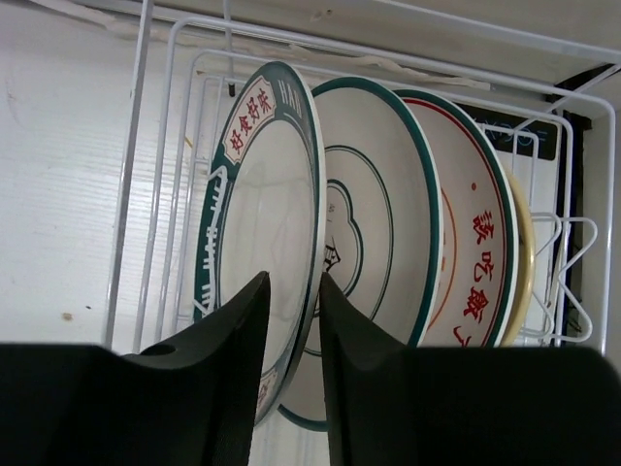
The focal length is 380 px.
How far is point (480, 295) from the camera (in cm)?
15.7
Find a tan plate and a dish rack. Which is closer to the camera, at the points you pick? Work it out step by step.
Tan plate: at (525, 222), depth ≈ 17.3 cm
Dish rack: at (550, 301), depth ≈ 33.8 cm
Depths: 17.3 < 33.8
Closer: tan plate
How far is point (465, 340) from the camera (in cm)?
16.1
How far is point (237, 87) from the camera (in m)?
0.295
